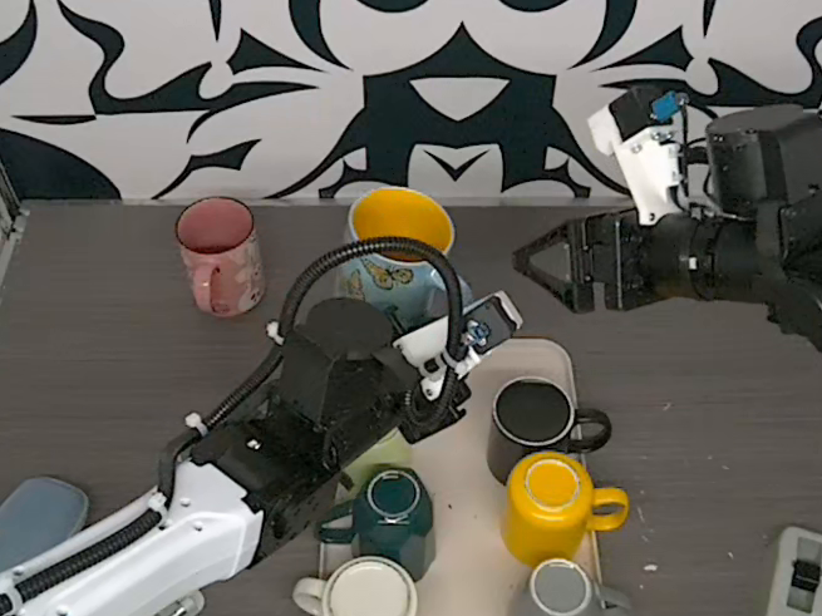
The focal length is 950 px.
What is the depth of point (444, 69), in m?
1.108
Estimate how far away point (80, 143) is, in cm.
120.7
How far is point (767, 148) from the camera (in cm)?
54.7
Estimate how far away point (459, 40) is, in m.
1.104
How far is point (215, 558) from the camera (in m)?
0.563
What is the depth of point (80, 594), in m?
0.485
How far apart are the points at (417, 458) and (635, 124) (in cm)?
47.2
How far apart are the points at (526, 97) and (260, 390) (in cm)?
64.7
